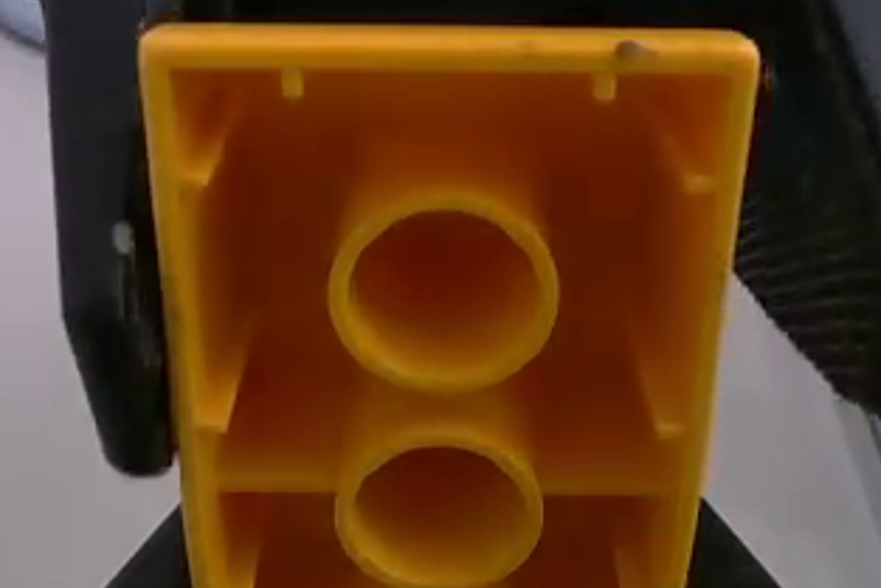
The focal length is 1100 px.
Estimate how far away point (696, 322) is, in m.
0.07
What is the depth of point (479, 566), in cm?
7.2
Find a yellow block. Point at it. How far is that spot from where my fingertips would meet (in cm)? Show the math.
Where the fingertips would meet: pixel (435, 538), depth ≈ 9.5 cm
Yellow block: pixel (446, 243), depth ≈ 7.1 cm
Forward = object depth - fingertip depth = 7.1 - 9.5 = -2.4 cm
Right of the fingertips ≈ 0.1 cm
Down from the fingertips ≈ -2.8 cm
Total distance = sqrt(forward^2 + right^2 + down^2) = sqrt((-2.4)^2 + 0.1^2 + (-2.8)^2) = 3.7 cm
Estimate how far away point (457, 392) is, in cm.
6.8
